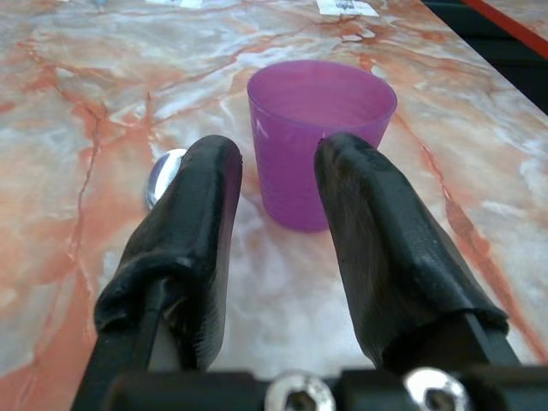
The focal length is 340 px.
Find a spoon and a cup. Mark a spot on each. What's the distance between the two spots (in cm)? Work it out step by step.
Spoon: pixel (166, 167), depth ≈ 22.9 cm
Cup: pixel (303, 100), depth ≈ 19.1 cm
Gap in the image plane ≈ 9.4 cm
Depth gap = 22.9 − 19.1 = 3.8 cm
Total distance = √(gap in the image plane² + depth gap²) = √(9.4² + 3.8²) = 10.1 cm
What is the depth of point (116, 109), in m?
0.309
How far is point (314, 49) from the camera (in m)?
0.443
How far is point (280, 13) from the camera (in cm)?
55.8
